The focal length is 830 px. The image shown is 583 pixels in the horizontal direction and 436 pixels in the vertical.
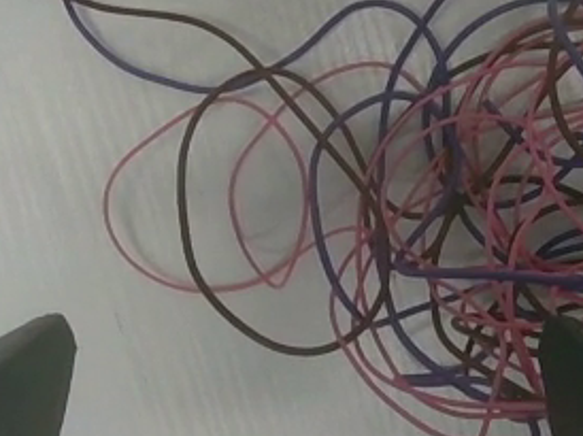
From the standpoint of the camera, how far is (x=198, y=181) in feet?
0.76

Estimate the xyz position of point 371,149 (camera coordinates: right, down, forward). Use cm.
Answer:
(2.1, -1.8, 21.7)

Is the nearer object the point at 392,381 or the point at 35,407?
the point at 35,407

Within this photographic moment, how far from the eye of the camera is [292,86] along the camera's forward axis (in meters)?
0.22

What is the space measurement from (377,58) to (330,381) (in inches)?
3.56

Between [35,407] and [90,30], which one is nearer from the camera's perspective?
[35,407]

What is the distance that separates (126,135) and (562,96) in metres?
0.12

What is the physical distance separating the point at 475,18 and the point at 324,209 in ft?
0.21

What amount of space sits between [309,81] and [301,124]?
0.01 m

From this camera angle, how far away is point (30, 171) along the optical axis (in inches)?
9.59

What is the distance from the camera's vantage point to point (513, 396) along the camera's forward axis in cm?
21.6

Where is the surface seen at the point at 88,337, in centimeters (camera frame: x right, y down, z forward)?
(-6.1, 3.5, 24.9)

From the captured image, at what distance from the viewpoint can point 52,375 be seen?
0.14 meters

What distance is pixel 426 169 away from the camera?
0.21 metres

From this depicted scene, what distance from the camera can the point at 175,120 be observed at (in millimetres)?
230

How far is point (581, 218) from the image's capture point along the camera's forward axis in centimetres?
20.5

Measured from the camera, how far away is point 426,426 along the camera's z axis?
0.758 ft

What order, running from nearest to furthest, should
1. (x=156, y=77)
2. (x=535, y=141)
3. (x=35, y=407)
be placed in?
1. (x=35, y=407)
2. (x=535, y=141)
3. (x=156, y=77)

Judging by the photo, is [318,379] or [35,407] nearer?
[35,407]

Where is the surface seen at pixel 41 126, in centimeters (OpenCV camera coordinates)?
(-7.2, -2.7, 24.0)

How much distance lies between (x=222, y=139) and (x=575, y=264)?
0.10m

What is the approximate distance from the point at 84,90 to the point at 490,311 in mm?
127

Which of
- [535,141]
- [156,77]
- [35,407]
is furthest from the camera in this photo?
[156,77]
